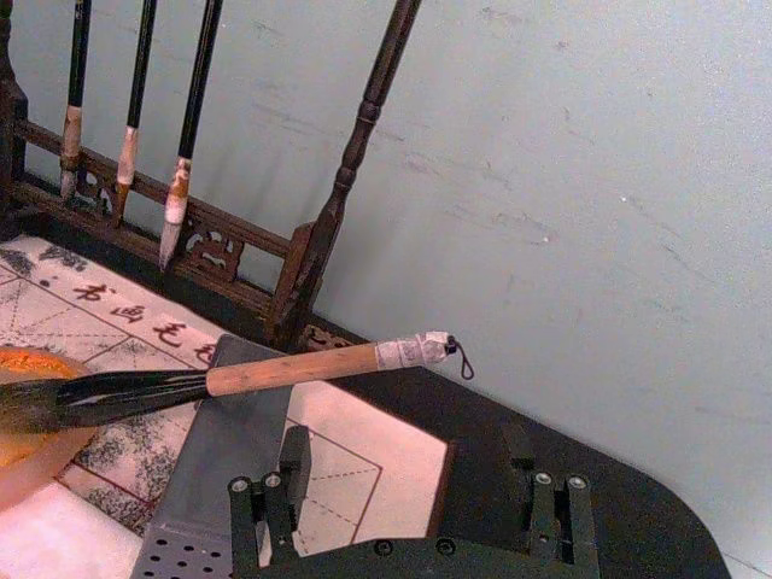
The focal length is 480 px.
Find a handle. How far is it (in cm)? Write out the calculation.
Location: (422, 349)
Edges: (206, 386), (448, 344)
Apparent size = √((448 − 206)² + (386 − 344)²) = 246 px
Physical size ≈ 11.4 cm
Distance from the camera = focal length × physical size ÷ apparent size = 480 × 11.4 ÷ 246 = 22.2 cm
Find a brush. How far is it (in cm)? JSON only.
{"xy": [177, 189], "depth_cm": 30.6}
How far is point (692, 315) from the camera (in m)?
0.376
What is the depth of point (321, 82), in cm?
39.2
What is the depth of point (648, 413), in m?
0.415
